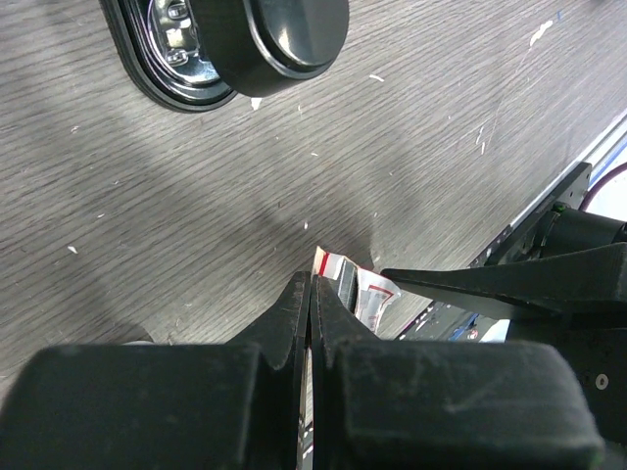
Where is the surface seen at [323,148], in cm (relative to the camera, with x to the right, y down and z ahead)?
(0.5, -4.0, 17.3)

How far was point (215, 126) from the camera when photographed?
0.447 feet

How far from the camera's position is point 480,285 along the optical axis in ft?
0.58

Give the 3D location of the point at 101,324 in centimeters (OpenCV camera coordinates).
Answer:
(-7.4, 3.1, 13.3)

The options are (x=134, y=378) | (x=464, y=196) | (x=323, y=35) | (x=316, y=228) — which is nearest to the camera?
(x=134, y=378)

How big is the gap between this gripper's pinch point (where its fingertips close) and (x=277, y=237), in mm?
31

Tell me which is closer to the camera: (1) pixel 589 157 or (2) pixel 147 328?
(2) pixel 147 328

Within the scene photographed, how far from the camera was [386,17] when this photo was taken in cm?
17.1

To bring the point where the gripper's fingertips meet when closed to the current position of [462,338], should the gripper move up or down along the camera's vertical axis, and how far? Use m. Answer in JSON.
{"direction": "down", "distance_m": 0.075}

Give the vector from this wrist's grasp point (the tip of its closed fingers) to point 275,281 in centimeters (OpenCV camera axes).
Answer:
(-1.5, 0.4, 3.0)

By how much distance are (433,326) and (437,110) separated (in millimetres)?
171

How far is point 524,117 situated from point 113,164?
29.3 cm

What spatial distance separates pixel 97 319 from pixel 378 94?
0.15 m

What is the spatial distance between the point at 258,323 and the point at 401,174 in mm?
149

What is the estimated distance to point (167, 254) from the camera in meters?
0.14

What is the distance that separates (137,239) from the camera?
0.431 feet

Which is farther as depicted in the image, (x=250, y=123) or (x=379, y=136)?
(x=379, y=136)

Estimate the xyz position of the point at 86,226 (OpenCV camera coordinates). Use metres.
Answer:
(-0.071, -0.003, 0.120)

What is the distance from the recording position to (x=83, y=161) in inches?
4.46

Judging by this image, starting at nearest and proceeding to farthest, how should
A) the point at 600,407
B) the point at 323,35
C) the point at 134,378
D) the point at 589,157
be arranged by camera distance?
the point at 134,378
the point at 323,35
the point at 600,407
the point at 589,157

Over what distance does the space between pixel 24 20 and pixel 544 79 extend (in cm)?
32.7

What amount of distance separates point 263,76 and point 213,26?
0.01m

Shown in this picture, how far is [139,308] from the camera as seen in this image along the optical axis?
140mm

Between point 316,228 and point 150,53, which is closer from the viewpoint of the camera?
point 150,53

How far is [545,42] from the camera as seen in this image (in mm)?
275

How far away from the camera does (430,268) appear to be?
27.4 centimetres

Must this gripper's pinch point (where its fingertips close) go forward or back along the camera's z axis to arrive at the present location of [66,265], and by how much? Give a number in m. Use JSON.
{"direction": "back", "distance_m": 0.030}
